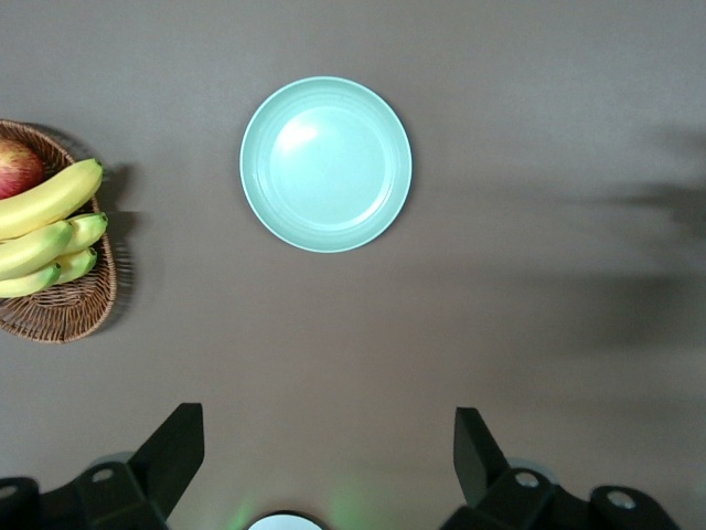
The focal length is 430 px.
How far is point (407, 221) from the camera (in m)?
0.532
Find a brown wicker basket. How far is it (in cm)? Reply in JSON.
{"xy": [57, 315], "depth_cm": 57.0}
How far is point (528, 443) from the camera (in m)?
0.621
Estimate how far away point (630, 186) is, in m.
0.513
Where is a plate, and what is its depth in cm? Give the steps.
Position in the image: (327, 154)
Edges: (326, 77), (326, 252)
Size in pixels = 252 − 77 = 175 px
True size ≈ 19.8 cm
Distance = focal length × true size ÷ size in pixels = 430 × 19.8 ÷ 175 = 48.7 cm
